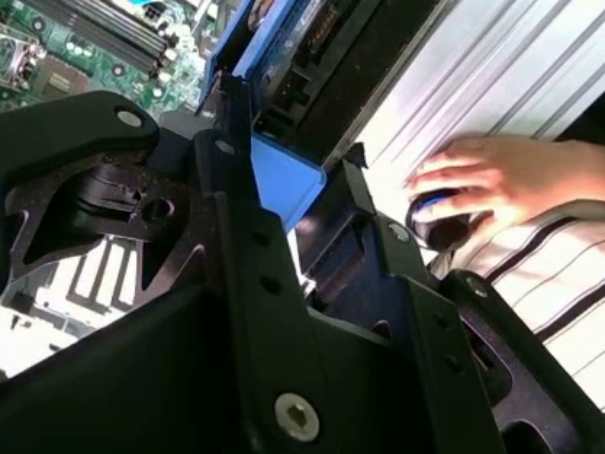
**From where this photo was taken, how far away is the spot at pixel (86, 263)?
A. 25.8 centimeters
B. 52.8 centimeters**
B. 52.8 centimeters

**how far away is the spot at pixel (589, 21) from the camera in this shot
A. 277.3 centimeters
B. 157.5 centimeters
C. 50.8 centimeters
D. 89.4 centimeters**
C. 50.8 centimeters

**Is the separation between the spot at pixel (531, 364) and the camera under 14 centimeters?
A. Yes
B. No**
A. Yes

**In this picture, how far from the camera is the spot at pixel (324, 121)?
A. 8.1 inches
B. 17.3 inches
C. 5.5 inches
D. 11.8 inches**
C. 5.5 inches

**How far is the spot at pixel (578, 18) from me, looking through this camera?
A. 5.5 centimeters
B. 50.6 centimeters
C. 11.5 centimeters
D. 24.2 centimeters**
B. 50.6 centimeters

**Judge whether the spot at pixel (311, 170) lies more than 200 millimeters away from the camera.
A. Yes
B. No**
B. No

